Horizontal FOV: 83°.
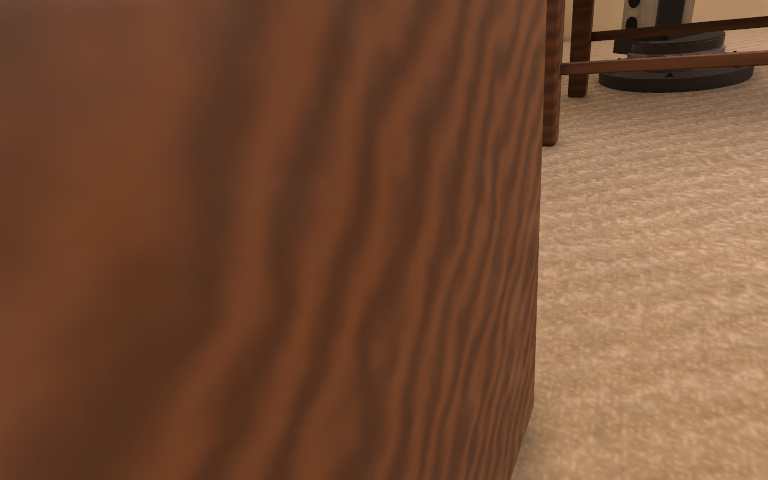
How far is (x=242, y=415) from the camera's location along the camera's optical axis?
0.094m

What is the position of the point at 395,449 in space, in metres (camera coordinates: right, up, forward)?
(0.004, -0.080, 0.166)

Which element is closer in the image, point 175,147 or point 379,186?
point 175,147

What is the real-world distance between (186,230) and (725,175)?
111.2cm

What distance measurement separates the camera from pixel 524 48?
24.5 cm

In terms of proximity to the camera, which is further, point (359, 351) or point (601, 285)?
point (601, 285)

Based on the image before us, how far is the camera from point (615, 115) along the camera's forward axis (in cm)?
133.4

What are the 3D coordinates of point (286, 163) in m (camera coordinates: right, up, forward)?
(-0.021, 0.017, 0.095)

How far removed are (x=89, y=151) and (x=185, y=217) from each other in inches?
0.71

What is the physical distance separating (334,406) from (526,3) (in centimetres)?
22.7

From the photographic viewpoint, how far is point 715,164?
950 mm

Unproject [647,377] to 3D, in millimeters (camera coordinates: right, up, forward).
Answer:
(304, -159, 504)

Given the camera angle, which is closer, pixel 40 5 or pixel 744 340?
pixel 40 5

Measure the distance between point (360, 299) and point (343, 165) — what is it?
40mm

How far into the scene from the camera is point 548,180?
1003 millimetres

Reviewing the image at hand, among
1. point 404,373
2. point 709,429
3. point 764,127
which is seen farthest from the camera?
point 764,127

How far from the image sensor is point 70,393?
63mm

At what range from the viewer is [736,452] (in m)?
0.417

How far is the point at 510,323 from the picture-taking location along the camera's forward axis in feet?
1.014

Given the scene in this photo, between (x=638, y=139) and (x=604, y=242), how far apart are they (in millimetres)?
547

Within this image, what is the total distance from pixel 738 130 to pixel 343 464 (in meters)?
1.359

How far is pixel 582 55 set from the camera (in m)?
1.489

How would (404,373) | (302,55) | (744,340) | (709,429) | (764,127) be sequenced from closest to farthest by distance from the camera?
(302,55), (404,373), (709,429), (744,340), (764,127)
